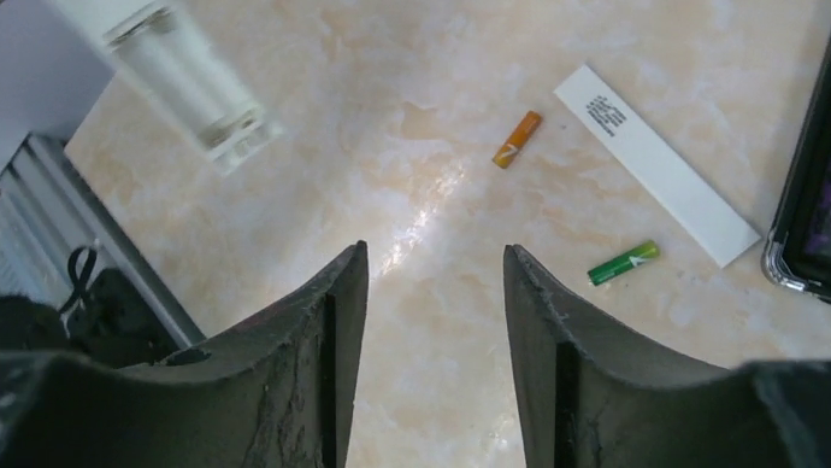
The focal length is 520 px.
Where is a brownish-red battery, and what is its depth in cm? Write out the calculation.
Position in the image: (517, 138)
Edges: (497, 166), (538, 113)
Size in the image = √((538 − 497)² + (166 − 113)²) = 67 px
Actual size ≈ 4.4 cm
Depth = focal length × actual size ÷ size in the image = 520 × 4.4 ÷ 67 = 34.1 cm
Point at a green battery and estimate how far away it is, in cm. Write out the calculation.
Position in the image: (623, 263)
Edges: (591, 279), (657, 246)
Size in the image = √((657 − 591)² + (279 − 246)²) = 74 px
Actual size ≈ 4.4 cm
Depth = focal length × actual size ÷ size in the image = 520 × 4.4 ÷ 74 = 30.9 cm
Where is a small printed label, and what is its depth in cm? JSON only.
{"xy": [655, 164], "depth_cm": 32.2}
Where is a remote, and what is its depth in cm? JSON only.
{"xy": [168, 70], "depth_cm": 17.7}
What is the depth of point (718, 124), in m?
0.314
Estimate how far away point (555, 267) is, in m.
0.332
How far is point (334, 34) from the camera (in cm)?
43.5
